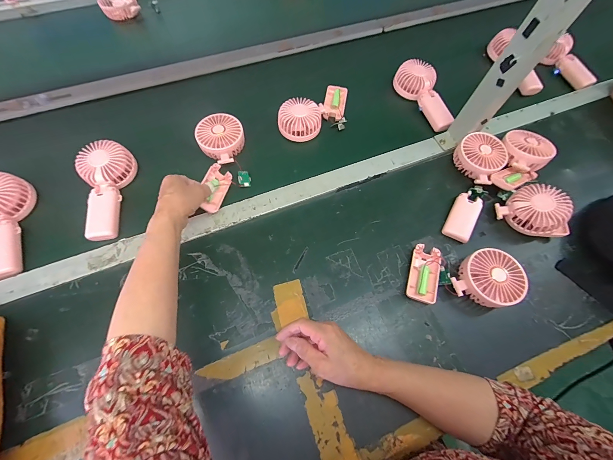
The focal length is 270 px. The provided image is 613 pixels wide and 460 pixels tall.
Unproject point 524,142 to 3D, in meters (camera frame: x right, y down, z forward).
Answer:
(0.420, -0.167, 0.515)

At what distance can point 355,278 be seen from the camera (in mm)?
443

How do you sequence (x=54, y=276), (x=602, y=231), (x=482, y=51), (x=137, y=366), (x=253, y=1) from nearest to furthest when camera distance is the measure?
1. (x=137, y=366)
2. (x=54, y=276)
3. (x=602, y=231)
4. (x=482, y=51)
5. (x=253, y=1)

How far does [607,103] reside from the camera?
630 millimetres

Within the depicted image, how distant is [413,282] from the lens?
1.411 feet

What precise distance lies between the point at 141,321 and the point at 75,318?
0.243 metres

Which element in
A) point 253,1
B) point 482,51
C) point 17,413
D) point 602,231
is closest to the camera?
point 17,413

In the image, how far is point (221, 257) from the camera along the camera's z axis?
450 millimetres

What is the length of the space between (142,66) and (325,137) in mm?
662

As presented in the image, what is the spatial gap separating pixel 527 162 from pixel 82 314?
2.621 ft

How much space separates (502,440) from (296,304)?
0.294m

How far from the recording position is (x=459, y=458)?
0.896ft

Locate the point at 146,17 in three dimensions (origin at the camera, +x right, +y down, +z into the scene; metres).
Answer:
(-0.448, -0.592, 0.750)

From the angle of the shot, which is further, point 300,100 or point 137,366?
point 300,100

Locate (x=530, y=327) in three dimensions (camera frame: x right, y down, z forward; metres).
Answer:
(0.351, 0.153, 0.420)

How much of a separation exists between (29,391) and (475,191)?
0.762 m

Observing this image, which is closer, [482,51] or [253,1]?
[482,51]

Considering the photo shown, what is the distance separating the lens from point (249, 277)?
43.7 centimetres

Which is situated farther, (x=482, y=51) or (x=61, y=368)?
(x=482, y=51)

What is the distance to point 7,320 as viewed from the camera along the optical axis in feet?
1.283

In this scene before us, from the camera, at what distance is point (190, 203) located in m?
0.382

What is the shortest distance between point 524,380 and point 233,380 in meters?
0.421

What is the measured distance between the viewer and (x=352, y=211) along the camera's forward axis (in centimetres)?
49.3
